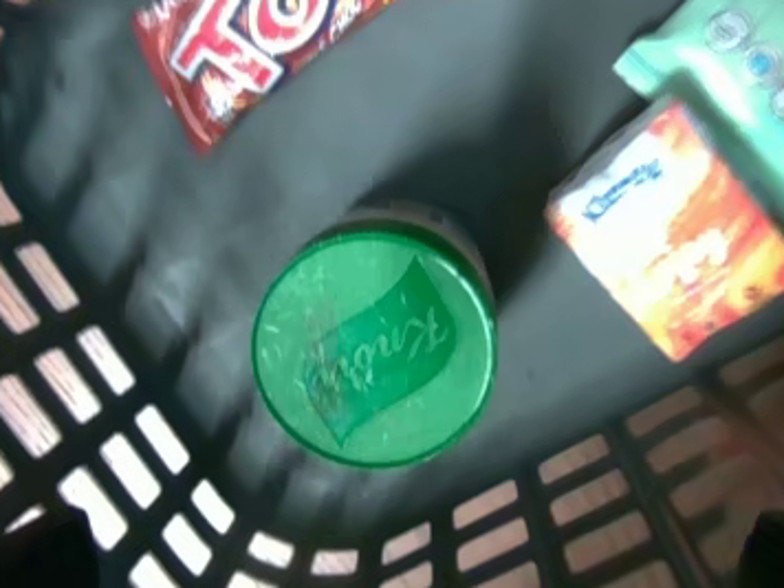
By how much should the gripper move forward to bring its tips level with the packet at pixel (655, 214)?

Roughly 0.145m

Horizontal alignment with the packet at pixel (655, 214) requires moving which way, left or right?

Right

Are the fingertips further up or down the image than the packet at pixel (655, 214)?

Down

